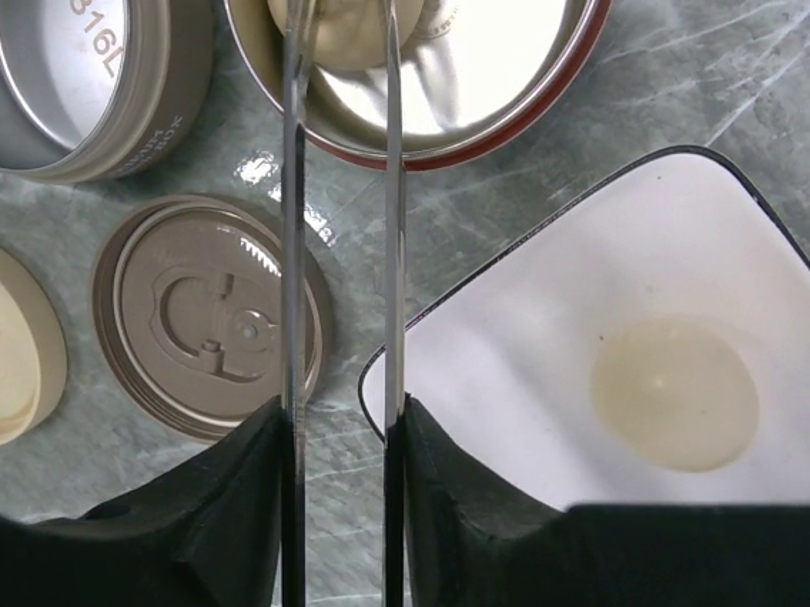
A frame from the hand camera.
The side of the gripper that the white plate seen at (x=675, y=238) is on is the right.
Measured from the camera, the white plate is 0.19 meters away.
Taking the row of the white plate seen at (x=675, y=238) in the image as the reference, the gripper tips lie below it.
